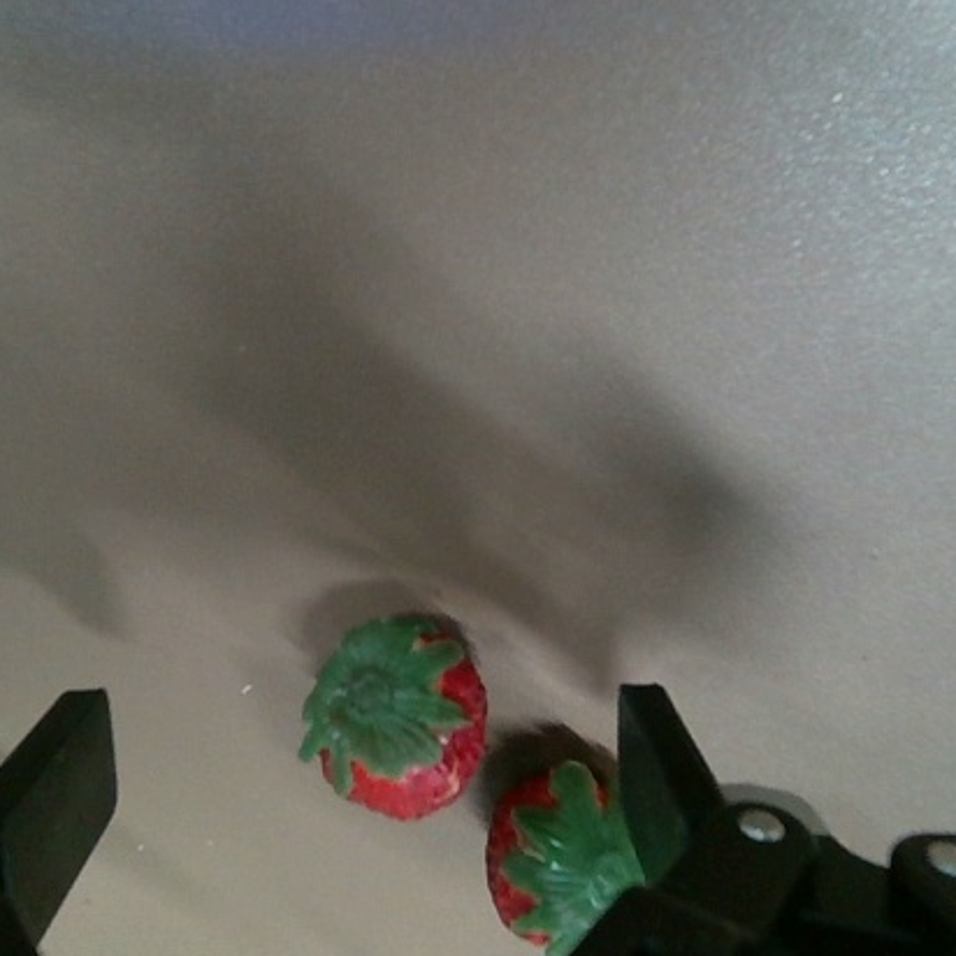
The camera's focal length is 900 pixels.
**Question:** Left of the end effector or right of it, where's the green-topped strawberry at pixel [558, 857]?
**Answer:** right

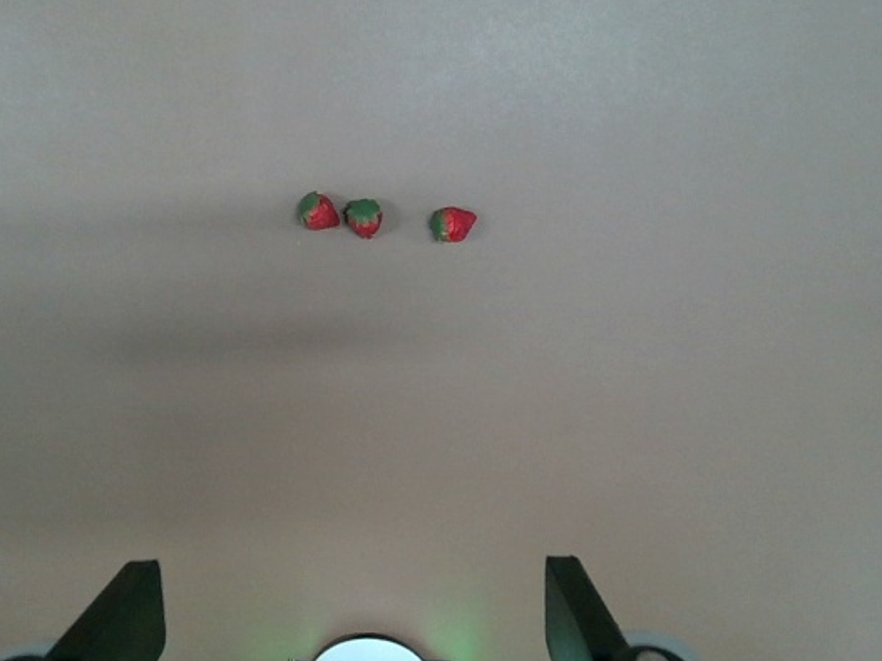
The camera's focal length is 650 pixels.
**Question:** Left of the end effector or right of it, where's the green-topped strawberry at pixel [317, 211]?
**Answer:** left

